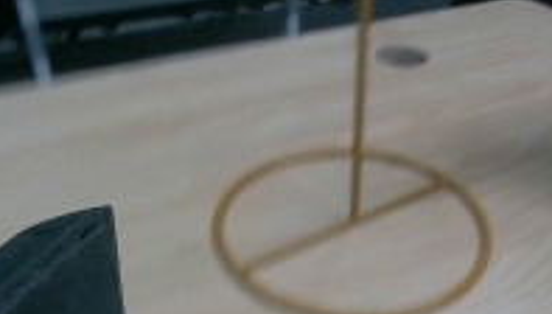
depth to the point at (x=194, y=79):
52.9 cm.
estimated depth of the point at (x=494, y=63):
56.2 cm.
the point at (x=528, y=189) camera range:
38.2 cm.
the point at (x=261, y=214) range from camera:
36.6 cm.
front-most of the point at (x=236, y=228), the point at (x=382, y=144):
The point at (x=236, y=228).
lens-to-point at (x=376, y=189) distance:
38.4 cm.
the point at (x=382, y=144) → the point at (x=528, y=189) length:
10.6 cm.
